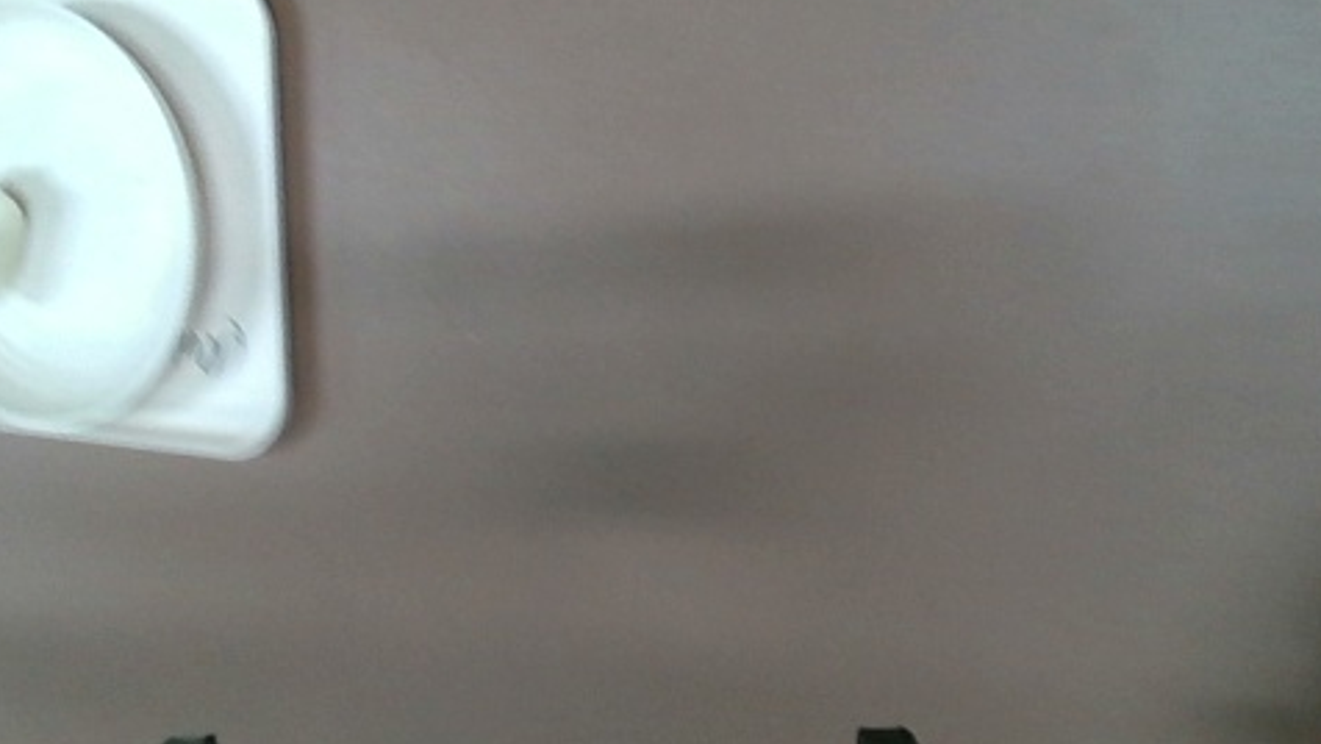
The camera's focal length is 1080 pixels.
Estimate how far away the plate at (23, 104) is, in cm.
52.8
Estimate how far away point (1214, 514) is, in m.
0.365
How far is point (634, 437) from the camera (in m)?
0.436
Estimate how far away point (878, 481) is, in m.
0.404
